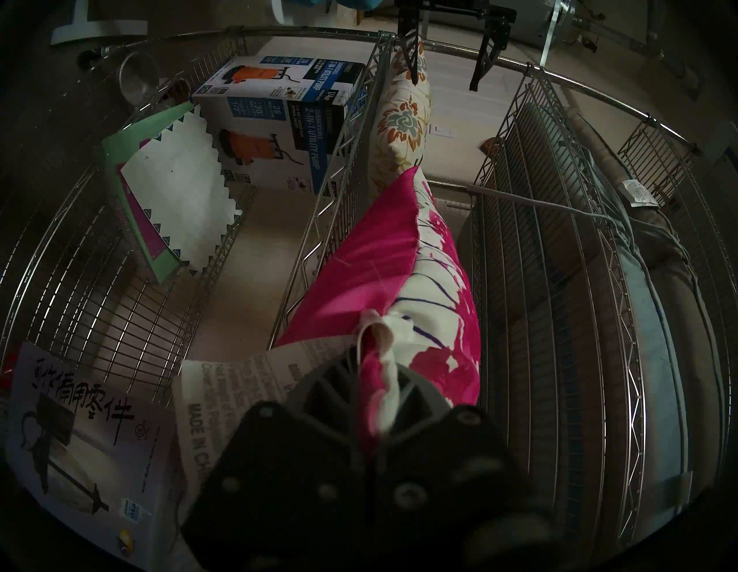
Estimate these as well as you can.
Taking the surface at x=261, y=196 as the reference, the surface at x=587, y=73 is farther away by 70.4 centimeters.
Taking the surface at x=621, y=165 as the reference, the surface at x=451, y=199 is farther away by 65.0 centimeters.
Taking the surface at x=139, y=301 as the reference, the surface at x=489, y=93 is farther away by 89.6 centimeters.
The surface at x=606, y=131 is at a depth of 133.3 centimeters.
